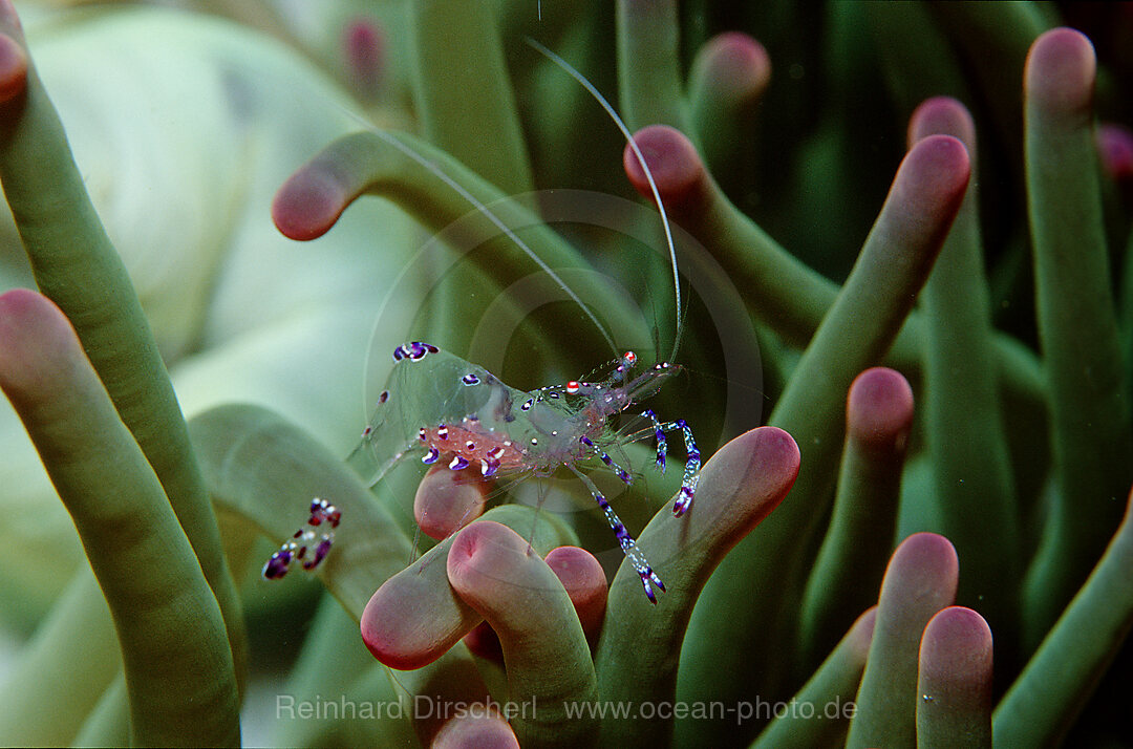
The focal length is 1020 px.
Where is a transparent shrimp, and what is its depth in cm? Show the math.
Position in the image: (508, 415)
Edge pixels: (263, 570), (676, 348)
Span in the image = √((676 − 263)² + (570 − 348)²) = 469 px
True span ≈ 2.2 cm
Depth = focal length × true span ÷ span in the image = 1020 × 2.2 ÷ 469 = 4.8 cm
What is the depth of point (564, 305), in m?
0.047
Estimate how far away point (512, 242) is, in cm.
4.8
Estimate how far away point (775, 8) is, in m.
0.064
